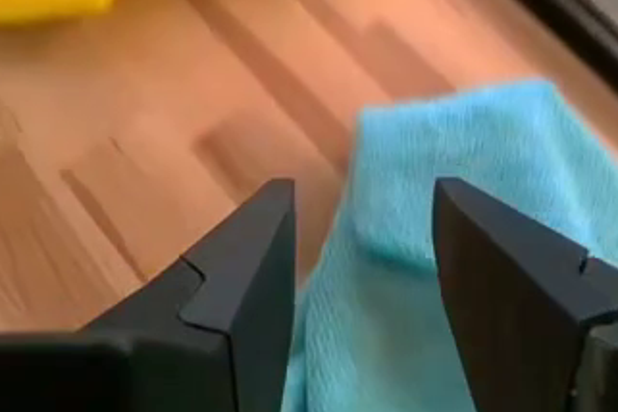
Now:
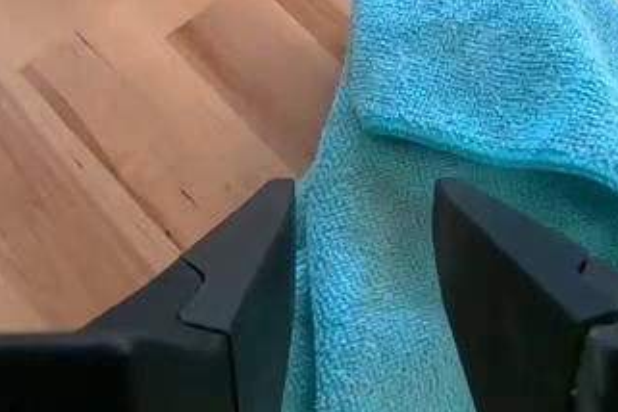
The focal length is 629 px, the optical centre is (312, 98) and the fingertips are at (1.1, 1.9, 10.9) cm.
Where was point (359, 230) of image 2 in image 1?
[352, 340]
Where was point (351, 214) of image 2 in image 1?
[345, 325]
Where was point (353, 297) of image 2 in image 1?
[344, 404]
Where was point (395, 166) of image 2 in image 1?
[388, 285]
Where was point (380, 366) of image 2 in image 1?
out of view
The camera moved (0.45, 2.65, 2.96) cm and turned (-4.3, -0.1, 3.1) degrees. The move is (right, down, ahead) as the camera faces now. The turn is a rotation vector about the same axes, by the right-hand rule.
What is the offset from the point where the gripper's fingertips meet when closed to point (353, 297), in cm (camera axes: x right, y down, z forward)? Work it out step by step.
Match in image 1: (344, 404)
Lens distortion: small
With the camera's turn undone = (344, 404) rotated by (4.3, 0.1, -3.1) degrees = (359, 346)
Disparity in y = 346 - 297 = 49 px
Pixels from centre = 346 - 98 = 248 px
Depth = (focal length * move down - pixels from centre * move ahead) / disparity = (629 * 2.65 - 248 * 2.96) / 49 = (1666.85 - 734.08) / 49 = 932.77 / 49 = 19.0 cm
Right of the camera = (x - centre x) * depth / focal length = (353 - 312) * 19.0 / 629 = 1.2 cm
Down from the camera = (y - centre y) * depth / focal length = (297 - 98) * 19.0 / 629 = 6.0 cm
From the fingertips = (right, down, depth) - fingertips = (1.2, 6.0, 19.0) - (1.1, 1.9, 10.9) = (0.1, 4.1, 8.1) cm
Would the fingertips close on that exact spot? no
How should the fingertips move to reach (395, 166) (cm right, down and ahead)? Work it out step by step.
Match in image 1: (388, 285)
Lens distortion: small
With the camera's turn undone = (388, 285) rotated by (4.3, 0.1, -3.1) degrees = (396, 230)
Disparity in y = 230 - 166 = 64 px
Pixels from centre = 230 - 98 = 132 px
Depth = (focal length * move down - pixels from centre * move ahead) / disparity = (629 * 2.65 - 132 * 2.96) / 64 = (1666.85 - 390.72) / 64 = 1276.13 / 64 = 19.9 cm
Right of the camera = (x - centre x) * depth / focal length = (395 - 312) * 19.9 / 629 = 2.6 cm
Down from the camera = (y - centre y) * depth / focal length = (166 - 98) * 19.9 / 629 = 2.2 cm
From the fingertips = (right, down, depth) - fingertips = (2.6, 2.2, 19.9) - (1.1, 1.9, 10.9) = (1.5, 0.3, 9.0) cm
Would the fingertips close on that exact spot? no
